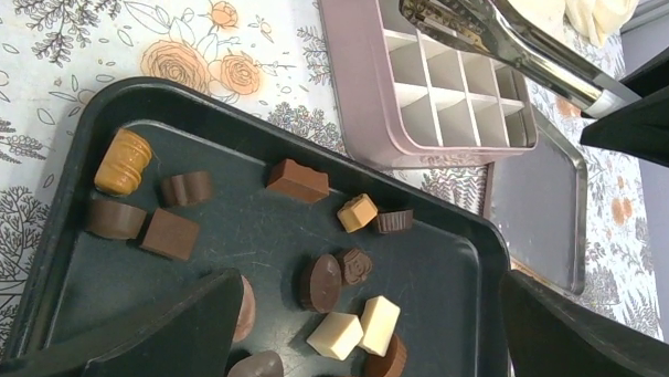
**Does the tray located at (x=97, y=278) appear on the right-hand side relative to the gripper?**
No.

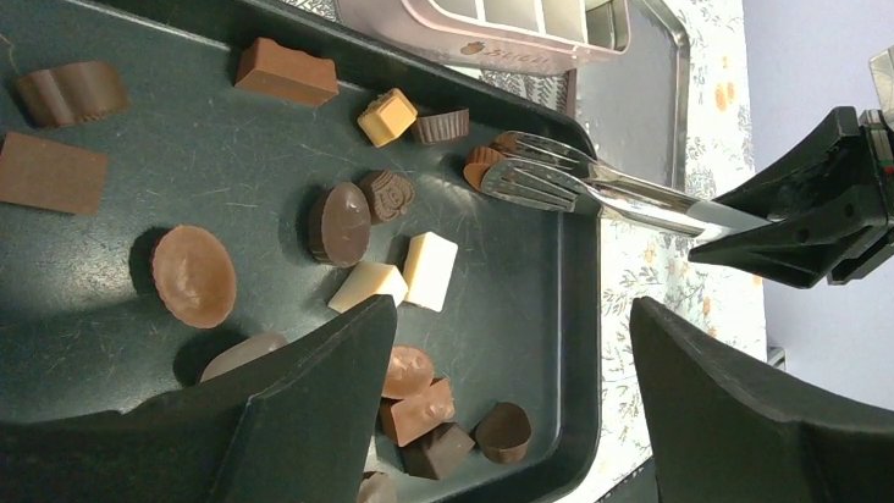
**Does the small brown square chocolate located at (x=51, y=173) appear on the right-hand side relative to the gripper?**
No.

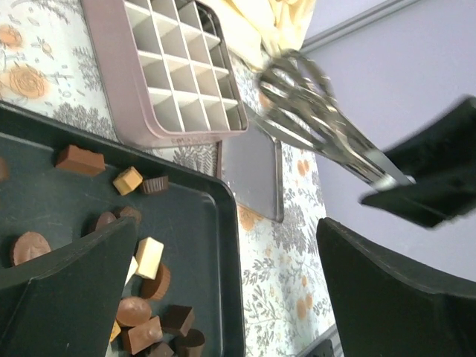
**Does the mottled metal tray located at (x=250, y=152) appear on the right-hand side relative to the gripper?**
Yes.

